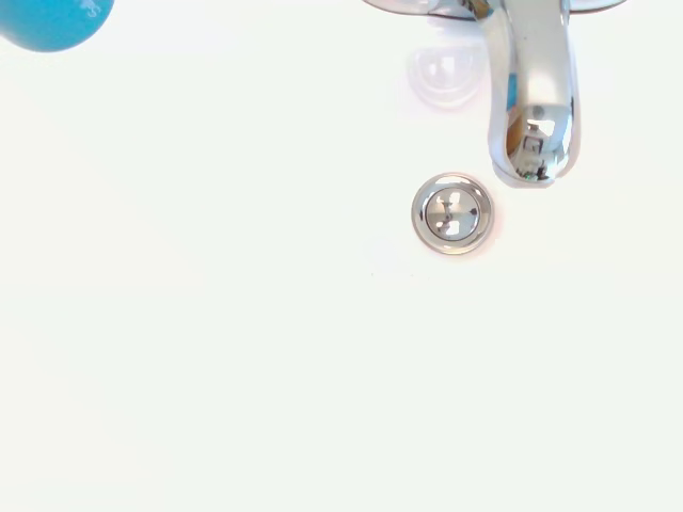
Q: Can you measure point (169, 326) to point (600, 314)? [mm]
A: 350
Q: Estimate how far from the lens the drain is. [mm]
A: 517
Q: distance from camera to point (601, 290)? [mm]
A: 513
